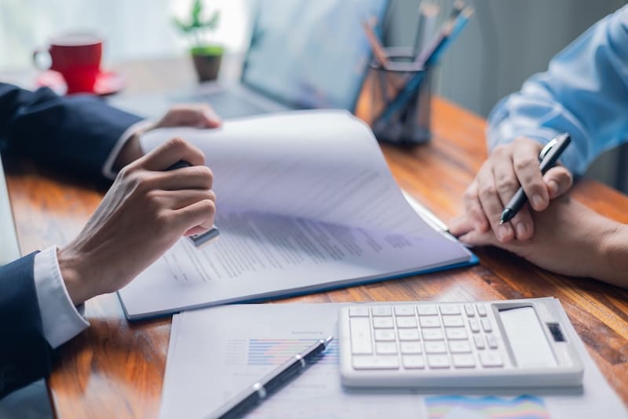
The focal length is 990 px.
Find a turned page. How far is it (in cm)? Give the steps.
Pixel: (301, 169)
Edge pixels: (144, 134), (429, 228)
Size in the image = √((429 − 144)² + (228 − 134)²) = 300 px
True size ≈ 21.2 cm
Distance = focal length × true size ÷ size in the image = 990 × 21.2 ÷ 300 = 70.0 cm
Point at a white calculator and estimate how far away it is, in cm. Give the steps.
Pixel: (456, 345)
Edge pixels: (341, 343), (574, 347)
Size in the image = √((574 − 341)² + (347 − 343)²) = 233 px
True size ≈ 12.8 cm
Distance = focal length × true size ÷ size in the image = 990 × 12.8 ÷ 233 = 54.4 cm
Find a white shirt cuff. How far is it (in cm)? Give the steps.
Pixel: (55, 300)
Edge pixels: (42, 252), (66, 341)
Size in the image = √((66 − 42)² + (341 − 252)²) = 92 px
True size ≈ 5.4 cm
Distance = focal length × true size ÷ size in the image = 990 × 5.4 ÷ 92 = 58.1 cm
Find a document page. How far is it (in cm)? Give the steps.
Pixel: (279, 263)
Edge pixels: (119, 291), (458, 244)
Size in the image = √((458 − 119)² + (291 − 244)²) = 342 px
True size ≈ 22.3 cm
Distance = focal length × true size ÷ size in the image = 990 × 22.3 ÷ 342 = 64.6 cm
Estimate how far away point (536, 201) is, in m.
0.648
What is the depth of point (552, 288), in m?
0.617
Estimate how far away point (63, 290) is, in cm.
58.0
